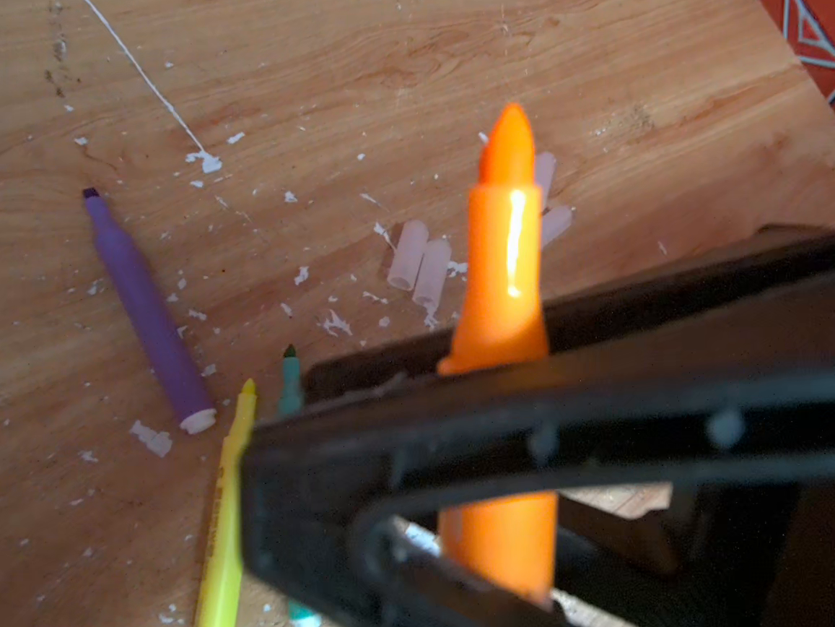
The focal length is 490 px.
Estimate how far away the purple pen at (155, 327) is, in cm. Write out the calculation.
Actual size ≈ 12.5 cm
Edges: (89, 188), (204, 430)
Size in pixels = √((204 − 89)² + (430 − 188)²) = 268 px
Depth = focal length × actual size / size in pixels = 490 × 12.5 / 268 = 22.9 cm
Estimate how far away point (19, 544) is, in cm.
19.8
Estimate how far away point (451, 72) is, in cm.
33.9
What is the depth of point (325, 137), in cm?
29.3
